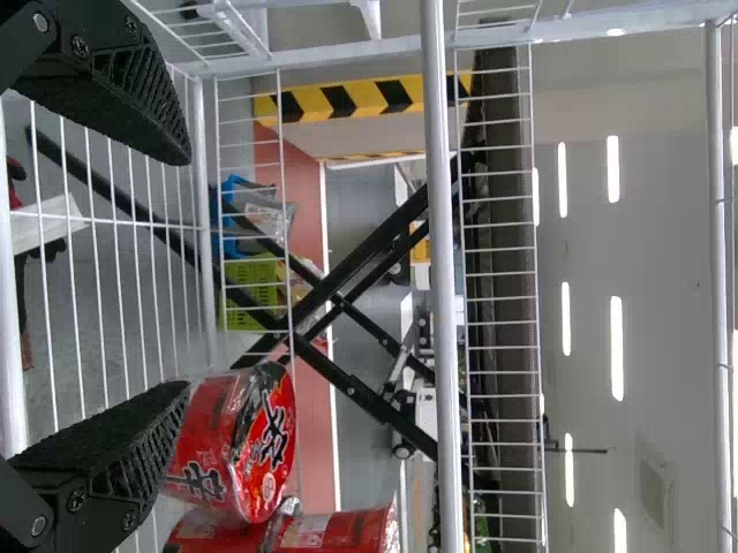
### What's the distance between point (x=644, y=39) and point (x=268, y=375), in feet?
5.0

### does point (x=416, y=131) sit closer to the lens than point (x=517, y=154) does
no

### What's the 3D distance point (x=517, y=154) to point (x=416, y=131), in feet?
4.8

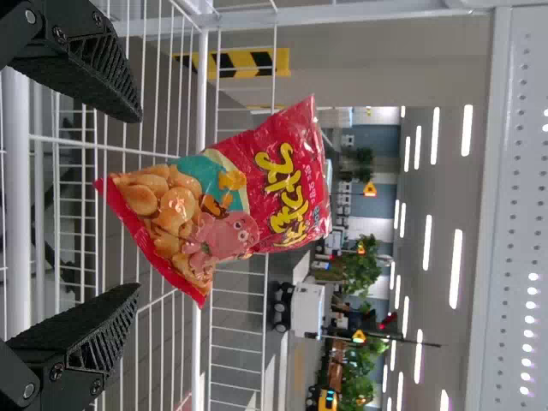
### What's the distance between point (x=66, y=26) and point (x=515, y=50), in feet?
1.4

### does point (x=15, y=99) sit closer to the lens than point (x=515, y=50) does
yes

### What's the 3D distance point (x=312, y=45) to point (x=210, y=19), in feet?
3.6

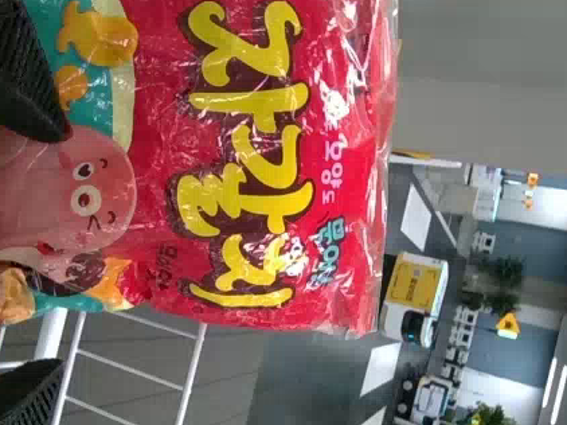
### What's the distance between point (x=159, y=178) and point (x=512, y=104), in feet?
4.5

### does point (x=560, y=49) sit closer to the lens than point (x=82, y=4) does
no

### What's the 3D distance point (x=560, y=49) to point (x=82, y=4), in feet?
4.1

